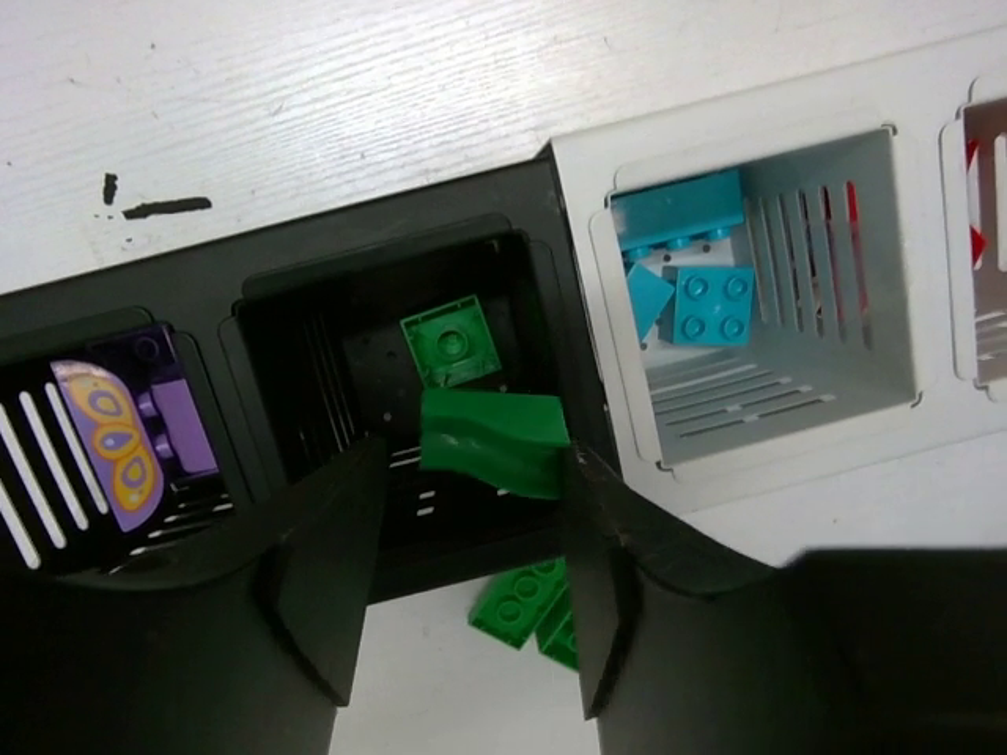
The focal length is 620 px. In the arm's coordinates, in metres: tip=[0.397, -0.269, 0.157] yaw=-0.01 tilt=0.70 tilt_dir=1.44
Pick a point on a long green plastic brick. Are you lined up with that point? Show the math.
Long green plastic brick: pixel (520, 598)
Spot straight below the gripper: (469, 452)
Gap right in the picture: about 0.030 m
Gap up in the picture: about -0.121 m
Picture right, in the arm's axes = (cos(yaw), sin(yaw)) = (cos(-0.01), sin(-0.01)) = (1.000, -0.010)
Picture up, in the arm's axes = (-sin(yaw), cos(yaw)) = (0.010, 1.000)
Move = gap right * picture right + gap up * picture up = 0.030 * (1.000, -0.010) + (-0.121) * (0.010, 1.000) = (0.029, -0.121) m
New position = tip + move = (0.397, -0.269) + (0.029, -0.121) = (0.426, -0.390) m
Distance to move = sqrt(0.029^2 + (-0.121)^2) = 0.124 m
Lined up (within 0.02 m)? 0.124 >= 0.02, so no
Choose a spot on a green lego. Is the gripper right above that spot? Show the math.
Green lego: pixel (449, 338)
Spot straight below the gripper: (469, 452)
Gap right in the picture: about -0.003 m
Gap up in the picture: about 0.015 m
Picture right, in the arm's axes = (cos(yaw), sin(yaw)) = (cos(-0.01), sin(-0.01)) = (1.000, -0.010)
Picture up, in the arm's axes = (-sin(yaw), cos(yaw)) = (0.010, 1.000)
Move = gap right * picture right + gap up * picture up = -0.003 * (1.000, -0.010) + 0.015 * (0.010, 1.000) = (-0.003, 0.015) m
New position = tip + move = (0.397, -0.269) + (-0.003, 0.015) = (0.394, -0.254) m
Distance to move = sqrt((-0.003)^2 + 0.015^2) = 0.015 m
Lined up (within 0.02 m)? 0.015 < 0.02, so yes
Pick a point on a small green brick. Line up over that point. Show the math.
Small green brick: pixel (554, 633)
Spot straight below the gripper: (469, 452)
Gap right in the picture: about 0.046 m
Gap up in the picture: about -0.136 m
Picture right, in the arm's axes = (cos(yaw), sin(yaw)) = (cos(-0.01), sin(-0.01)) = (1.000, -0.010)
Picture up, in the arm's axes = (-sin(yaw), cos(yaw)) = (0.010, 1.000)
Move = gap right * picture right + gap up * picture up = 0.046 * (1.000, -0.010) + (-0.136) * (0.010, 1.000) = (0.045, -0.136) m
New position = tip + move = (0.397, -0.269) + (0.045, -0.136) = (0.442, -0.405) m
Distance to move = sqrt(0.045^2 + (-0.136)^2) = 0.143 m
Lined up to begin with (within 0.02 m)? 0.143 >= 0.02, so no
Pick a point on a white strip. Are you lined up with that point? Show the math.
White strip: pixel (54, 397)
Spot straight below the gripper: (469, 452)
Gap right in the picture: about -0.138 m
Gap up in the picture: about 0.002 m
Picture right, in the arm's axes = (cos(yaw), sin(yaw)) = (cos(-0.01), sin(-0.01)) = (1.000, -0.010)
Picture up, in the arm's axes = (-sin(yaw), cos(yaw)) = (0.010, 1.000)
Move = gap right * picture right + gap up * picture up = -0.138 * (1.000, -0.010) + 0.002 * (0.010, 1.000) = (-0.138, 0.003) m
New position = tip + move = (0.397, -0.269) + (-0.138, 0.003) = (0.259, -0.266) m
Distance to move = sqrt((-0.138)^2 + 0.003^2) = 0.138 m
Lined up (within 0.02 m)? 0.138 >= 0.02, so no
